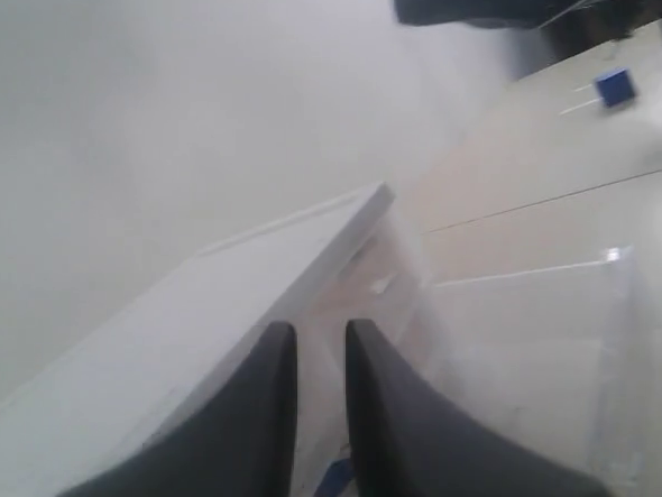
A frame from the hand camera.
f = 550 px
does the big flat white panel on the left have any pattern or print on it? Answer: No, it looks plain white with no visible pattern or print.
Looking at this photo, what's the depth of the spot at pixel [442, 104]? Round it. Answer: I'd say 54 in.
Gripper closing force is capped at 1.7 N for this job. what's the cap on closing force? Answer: 1.7 N
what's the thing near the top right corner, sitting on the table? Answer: a small blue block
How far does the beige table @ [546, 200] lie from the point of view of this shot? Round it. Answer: About 34 in from the camera.
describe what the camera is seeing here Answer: A blurry, tilted view past two dark gripper fingers of a clear plastic bin and a white panel, with a small blue block on a beige tabletop behind.
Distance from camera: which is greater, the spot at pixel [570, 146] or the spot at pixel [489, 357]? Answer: My answer is the spot at pixel [570, 146].
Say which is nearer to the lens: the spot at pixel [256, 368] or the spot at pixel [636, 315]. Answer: The spot at pixel [256, 368] sits closer.
